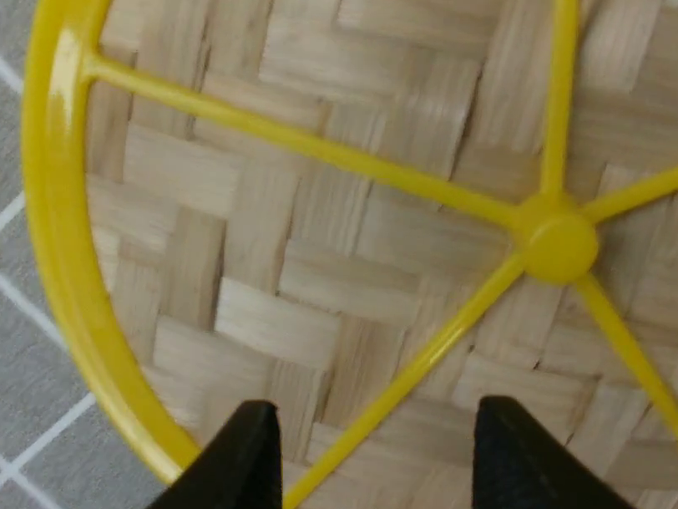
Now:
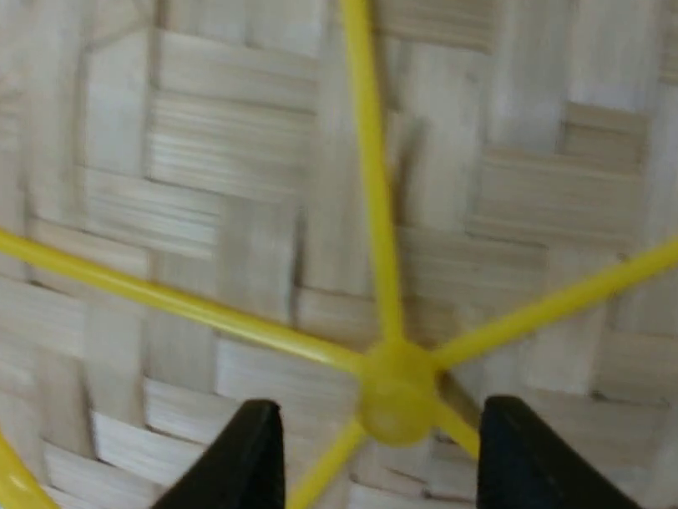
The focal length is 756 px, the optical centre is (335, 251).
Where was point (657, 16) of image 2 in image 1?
out of view
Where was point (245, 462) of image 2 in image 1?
on the gripper
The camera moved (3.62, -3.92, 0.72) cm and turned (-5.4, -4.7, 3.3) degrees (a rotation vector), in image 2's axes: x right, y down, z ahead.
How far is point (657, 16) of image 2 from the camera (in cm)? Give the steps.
Match in image 1: out of view, so can't triangulate
Depth ≈ 11.1 cm
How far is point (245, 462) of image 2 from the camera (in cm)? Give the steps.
Match in image 1: it moves with the camera, so can't triangulate
Depth ≈ 9.1 cm
